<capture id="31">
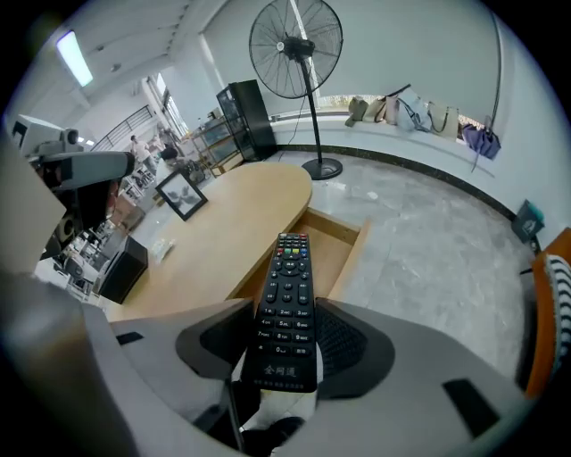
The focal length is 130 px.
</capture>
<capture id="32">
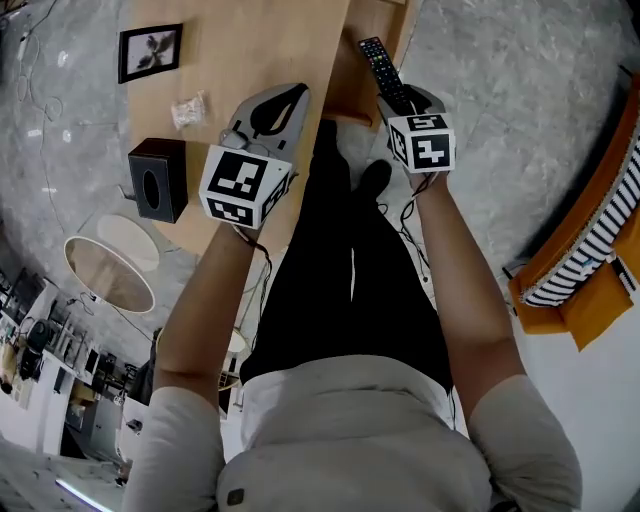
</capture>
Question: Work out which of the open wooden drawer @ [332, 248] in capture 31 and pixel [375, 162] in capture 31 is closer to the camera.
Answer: It looks like the open wooden drawer @ [332, 248] in capture 31 is nearer.

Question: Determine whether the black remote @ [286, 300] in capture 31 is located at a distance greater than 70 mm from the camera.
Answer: yes

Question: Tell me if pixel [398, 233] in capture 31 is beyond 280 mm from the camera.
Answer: yes

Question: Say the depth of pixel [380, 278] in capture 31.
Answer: Approximately 546 mm.

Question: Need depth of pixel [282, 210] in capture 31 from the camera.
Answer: 301 mm.

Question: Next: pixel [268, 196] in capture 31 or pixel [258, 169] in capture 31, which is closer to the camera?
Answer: Going with pixel [268, 196] in capture 31.

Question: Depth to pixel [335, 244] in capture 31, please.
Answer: The depth is 342 mm.

